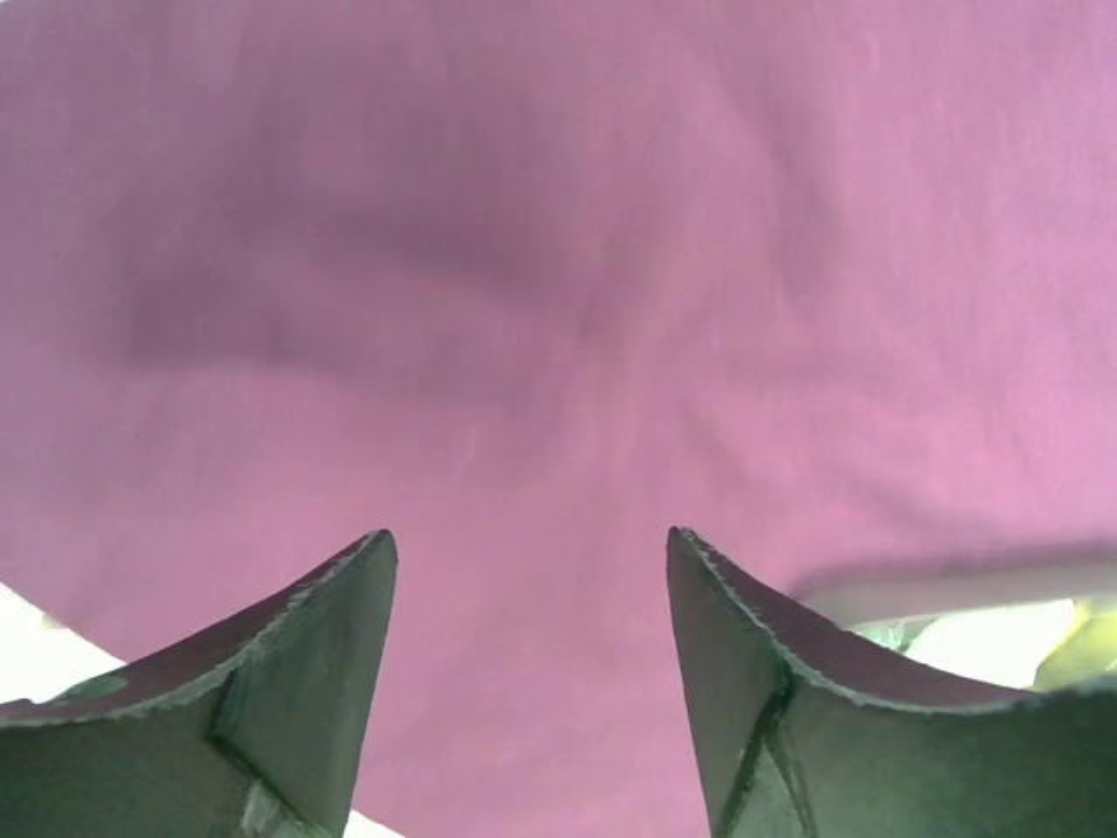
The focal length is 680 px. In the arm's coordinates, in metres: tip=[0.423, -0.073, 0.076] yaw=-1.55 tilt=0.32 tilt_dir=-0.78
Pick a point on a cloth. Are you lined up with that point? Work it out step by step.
Cloth: pixel (526, 287)
Spot straight below the gripper: (493, 398)
Gap right in the picture ≈ 0.010 m
Gap up in the picture ≈ 0.034 m
Picture right, in the arm's axes = (cos(yaw), sin(yaw)) = (cos(-1.55), sin(-1.55)) = (0.021, -1.000)
Picture up, in the arm's axes = (-sin(yaw), cos(yaw)) = (1.000, 0.021)
Move = gap right × picture right + gap up × picture up = 0.010 × (0.021, -1.000) + 0.034 × (1.000, 0.021) = (0.034, -0.009) m
Goal = tip + move = (0.423, -0.073) + (0.034, -0.009) = (0.457, -0.082) m
Length of the move = √(0.034² + (-0.009)²) = 0.035 m
Lined up (within 0.02 m)? 0.035 ≥ 0.02, so no
